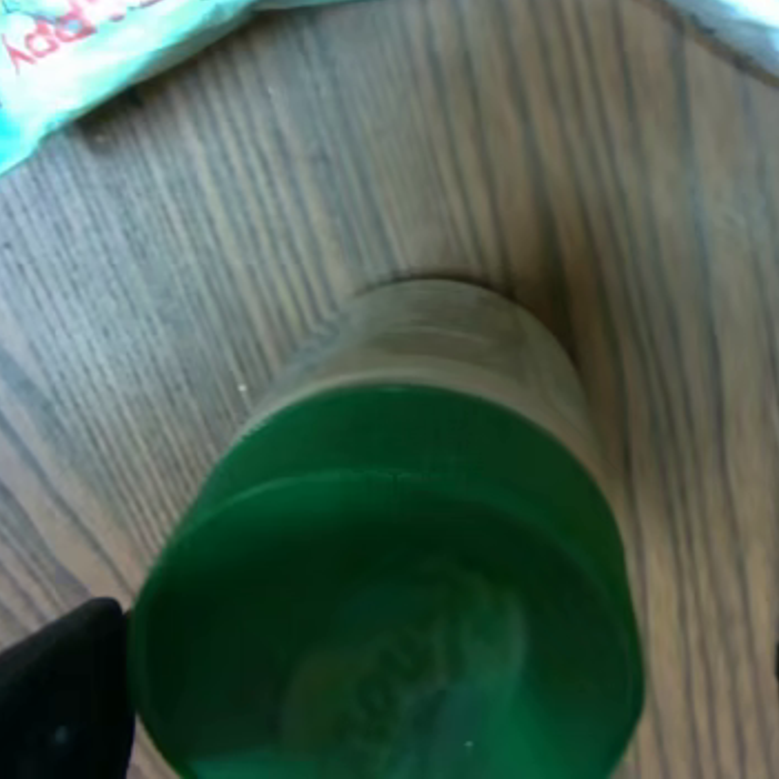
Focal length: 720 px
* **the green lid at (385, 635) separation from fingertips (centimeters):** 1.6
